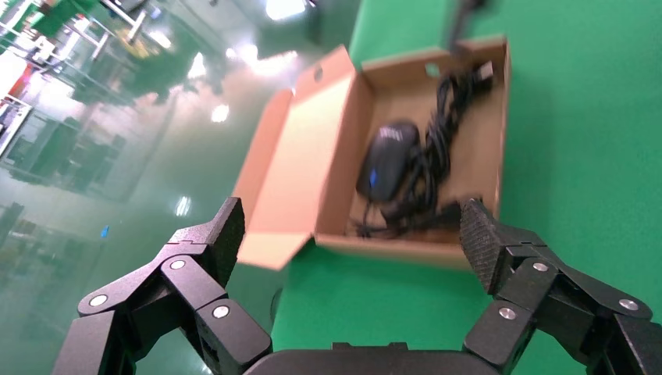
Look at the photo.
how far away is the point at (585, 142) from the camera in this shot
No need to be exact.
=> 31 centimetres.
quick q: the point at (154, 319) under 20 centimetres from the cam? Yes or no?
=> Yes.
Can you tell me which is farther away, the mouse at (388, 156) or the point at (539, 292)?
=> The mouse at (388, 156).
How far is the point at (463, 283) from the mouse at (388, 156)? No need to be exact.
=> 16 centimetres.
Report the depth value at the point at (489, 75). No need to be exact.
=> 38 centimetres.
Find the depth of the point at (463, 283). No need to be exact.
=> 33 centimetres.
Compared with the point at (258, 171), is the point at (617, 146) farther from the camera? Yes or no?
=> No.
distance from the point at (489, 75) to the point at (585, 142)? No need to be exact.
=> 12 centimetres.
